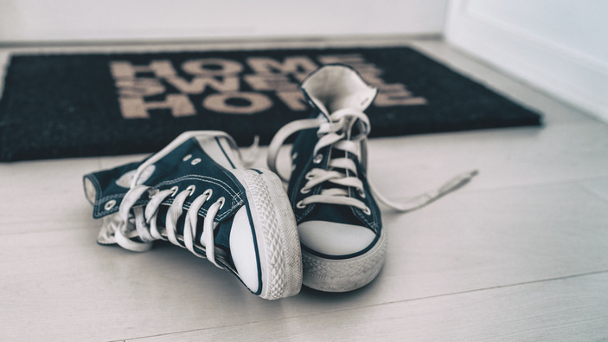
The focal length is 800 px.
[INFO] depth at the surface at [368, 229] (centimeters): 79.5
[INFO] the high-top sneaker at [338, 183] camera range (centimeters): 82.9
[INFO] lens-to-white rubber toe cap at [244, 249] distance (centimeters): 72.1
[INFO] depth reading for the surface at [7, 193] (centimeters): 92.5
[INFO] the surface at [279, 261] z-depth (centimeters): 71.3
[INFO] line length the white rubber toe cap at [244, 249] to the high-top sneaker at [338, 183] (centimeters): 15.3
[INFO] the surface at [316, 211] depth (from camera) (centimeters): 79.9
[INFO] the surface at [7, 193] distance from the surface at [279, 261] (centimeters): 38.4
